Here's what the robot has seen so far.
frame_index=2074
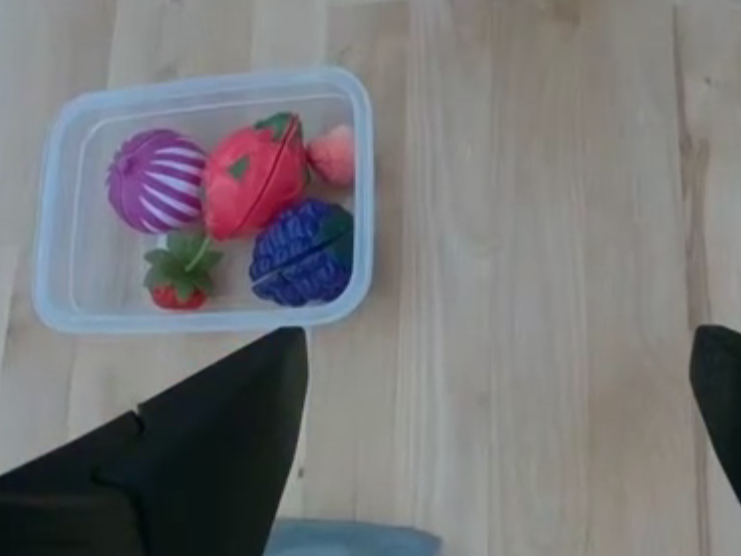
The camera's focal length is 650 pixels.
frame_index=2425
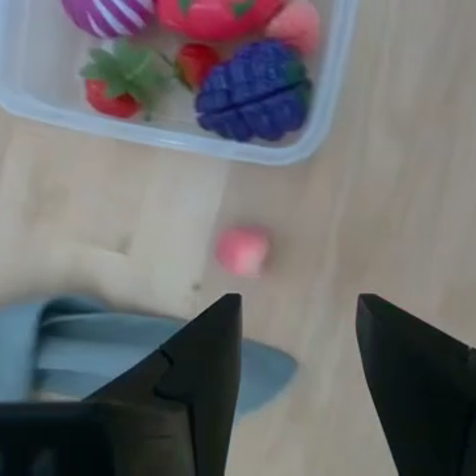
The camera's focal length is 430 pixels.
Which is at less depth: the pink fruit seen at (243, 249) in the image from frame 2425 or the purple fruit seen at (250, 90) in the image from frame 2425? The nearer one is the purple fruit.
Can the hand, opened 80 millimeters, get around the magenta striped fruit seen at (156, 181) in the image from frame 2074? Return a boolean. true
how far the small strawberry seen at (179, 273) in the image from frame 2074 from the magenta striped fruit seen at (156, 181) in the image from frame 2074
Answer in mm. That's roughly 48 millimeters.
